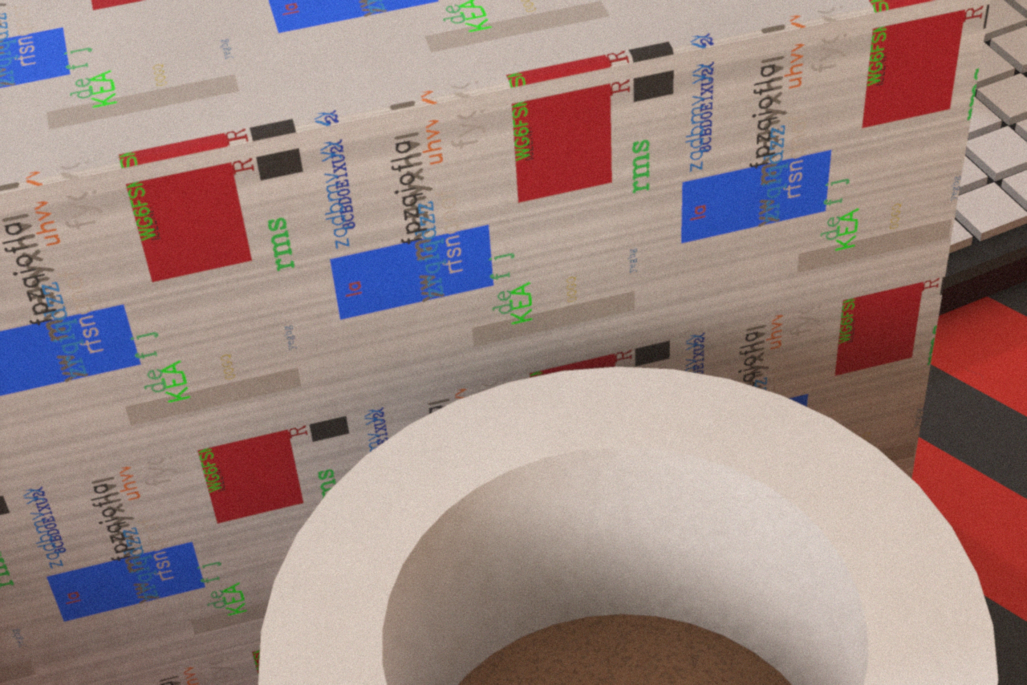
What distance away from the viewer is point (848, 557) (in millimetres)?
283

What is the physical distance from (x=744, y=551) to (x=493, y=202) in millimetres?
76

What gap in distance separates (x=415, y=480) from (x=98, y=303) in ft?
0.202

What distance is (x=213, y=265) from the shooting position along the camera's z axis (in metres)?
0.298

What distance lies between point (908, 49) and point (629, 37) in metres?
0.051

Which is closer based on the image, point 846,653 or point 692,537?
point 846,653

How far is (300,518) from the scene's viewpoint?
1.141 ft

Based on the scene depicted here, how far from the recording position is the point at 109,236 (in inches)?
11.34

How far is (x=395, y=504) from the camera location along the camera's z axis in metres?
0.296

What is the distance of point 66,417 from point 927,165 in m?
0.164

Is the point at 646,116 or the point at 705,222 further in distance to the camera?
the point at 705,222

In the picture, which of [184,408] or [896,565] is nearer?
[896,565]

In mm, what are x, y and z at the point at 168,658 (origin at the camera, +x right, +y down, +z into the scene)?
(-72, 66, 367)

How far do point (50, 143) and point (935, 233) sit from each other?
167 mm

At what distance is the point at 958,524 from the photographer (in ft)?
1.421

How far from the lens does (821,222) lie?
330 mm

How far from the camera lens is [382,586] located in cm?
28.4

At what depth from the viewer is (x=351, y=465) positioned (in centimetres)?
34.1

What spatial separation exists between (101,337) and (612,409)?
0.294 feet

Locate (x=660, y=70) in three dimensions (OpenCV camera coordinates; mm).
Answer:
(25, -46, 295)

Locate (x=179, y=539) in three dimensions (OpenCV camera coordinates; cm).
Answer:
(-6.5, 3.8, 34.3)
